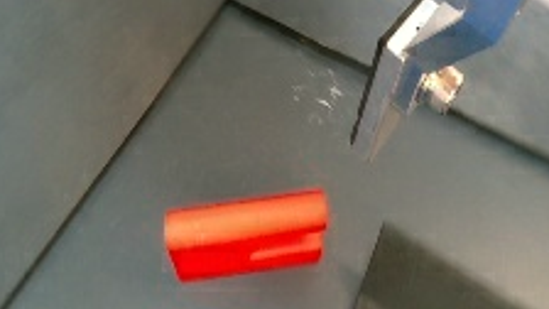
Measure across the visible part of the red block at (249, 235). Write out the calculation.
True span ≈ 9.8 cm
Edge pixels: (168, 247), (326, 224)
Apparent span = √((326 − 168)² + (247 − 224)²) = 160 px
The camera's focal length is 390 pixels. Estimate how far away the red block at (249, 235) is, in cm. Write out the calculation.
Depth = focal length × true span ÷ apparent span = 390 × 9.8 ÷ 160 = 23.9 cm
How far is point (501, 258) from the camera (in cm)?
27.3
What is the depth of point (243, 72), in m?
0.362
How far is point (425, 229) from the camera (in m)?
0.285
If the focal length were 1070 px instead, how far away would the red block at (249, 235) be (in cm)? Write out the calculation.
Depth = focal length × true span ÷ apparent span = 1070 × 9.8 ÷ 160 = 65.5 cm
